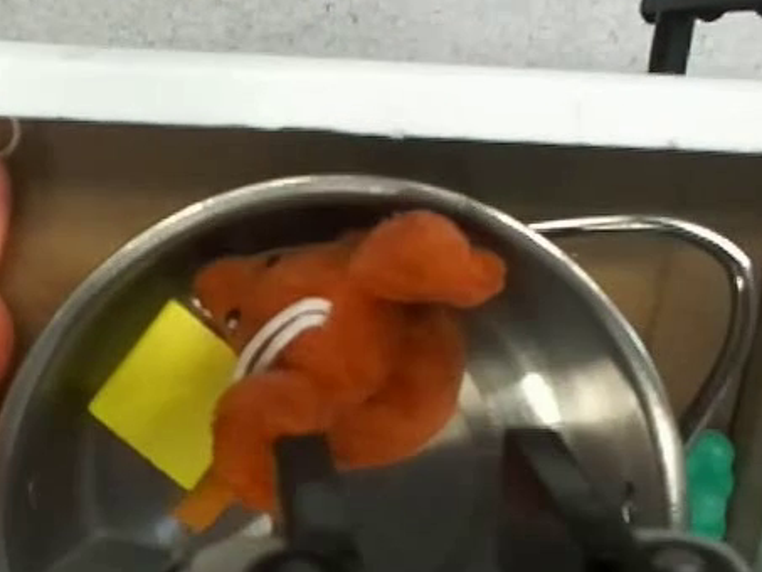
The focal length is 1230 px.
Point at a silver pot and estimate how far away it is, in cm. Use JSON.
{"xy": [559, 365], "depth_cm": 25.7}
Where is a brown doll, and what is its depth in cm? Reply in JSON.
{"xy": [335, 315], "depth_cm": 21.4}
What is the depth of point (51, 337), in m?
0.239
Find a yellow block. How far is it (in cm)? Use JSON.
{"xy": [155, 399], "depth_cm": 24.7}
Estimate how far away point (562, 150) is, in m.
0.280
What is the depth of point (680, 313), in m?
0.291
